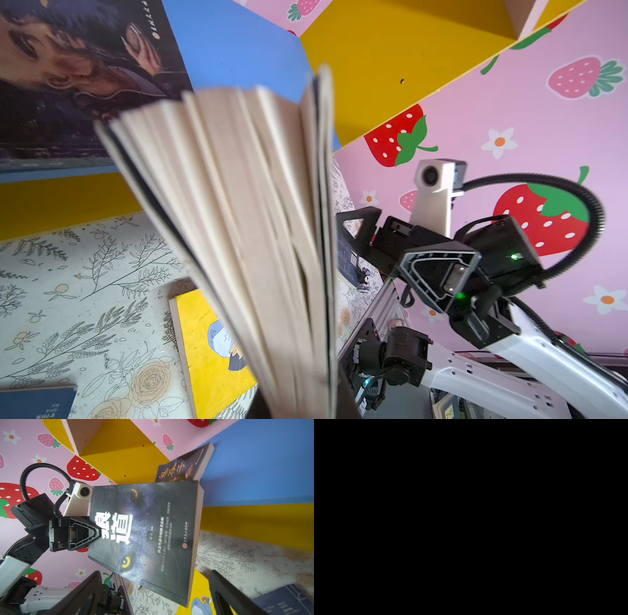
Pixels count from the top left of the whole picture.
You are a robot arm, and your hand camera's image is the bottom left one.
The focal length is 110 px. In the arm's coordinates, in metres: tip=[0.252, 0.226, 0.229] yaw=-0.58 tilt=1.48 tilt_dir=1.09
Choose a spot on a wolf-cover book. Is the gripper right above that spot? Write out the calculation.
Wolf-cover book: at (147, 538)
Going straight down, the gripper lands at: (203, 601)
Offset right in the picture ~ -0.024 m
Offset up in the picture ~ 0.068 m
Picture right, in the arm's axes = (cos(yaw), sin(yaw)) = (cos(-0.58), sin(-0.58)) = (0.836, -0.548)
Picture up, in the arm's axes = (-sin(yaw), cos(yaw)) = (0.548, 0.836)
Move = offset right * picture right + offset up * picture up = -0.024 * (0.836, -0.548) + 0.068 * (0.548, 0.836) = (0.017, 0.070) m
New position = tip + move = (0.252, 0.226) + (0.017, 0.070) = (0.269, 0.296) m
Distance to move = sqrt(0.017**2 + 0.070**2) = 0.072 m
Lined up (within 0.02 m)? 0.072 >= 0.02, so no
